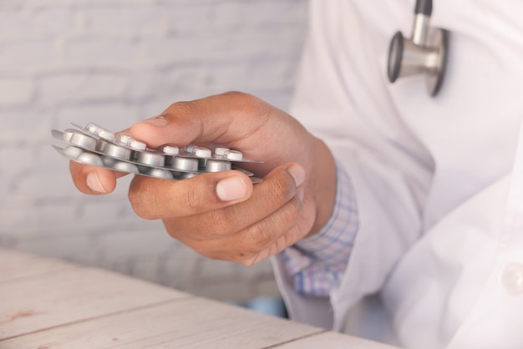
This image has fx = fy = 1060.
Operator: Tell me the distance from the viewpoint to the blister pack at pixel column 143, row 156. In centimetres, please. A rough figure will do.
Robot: around 53 centimetres
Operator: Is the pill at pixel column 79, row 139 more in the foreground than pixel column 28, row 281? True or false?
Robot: true
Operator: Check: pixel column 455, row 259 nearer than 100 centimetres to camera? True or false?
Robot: true
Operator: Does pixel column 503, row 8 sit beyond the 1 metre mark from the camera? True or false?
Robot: false
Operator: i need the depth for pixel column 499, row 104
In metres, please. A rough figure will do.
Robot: around 0.70 metres
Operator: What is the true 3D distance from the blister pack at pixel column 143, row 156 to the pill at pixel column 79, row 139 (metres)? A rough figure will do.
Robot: around 0.03 metres
